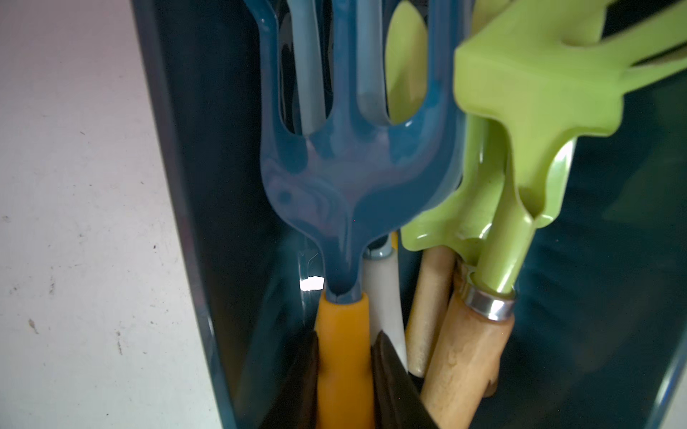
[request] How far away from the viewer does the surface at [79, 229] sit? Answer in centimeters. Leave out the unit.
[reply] 14.0
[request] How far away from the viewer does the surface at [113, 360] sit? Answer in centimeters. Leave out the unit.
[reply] 16.4
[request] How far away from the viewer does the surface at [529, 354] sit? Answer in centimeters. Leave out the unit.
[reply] 13.2
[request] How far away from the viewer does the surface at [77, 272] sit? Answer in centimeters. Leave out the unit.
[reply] 14.7
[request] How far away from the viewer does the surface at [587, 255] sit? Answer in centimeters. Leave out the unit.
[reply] 10.6
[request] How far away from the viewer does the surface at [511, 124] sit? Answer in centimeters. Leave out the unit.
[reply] 7.8
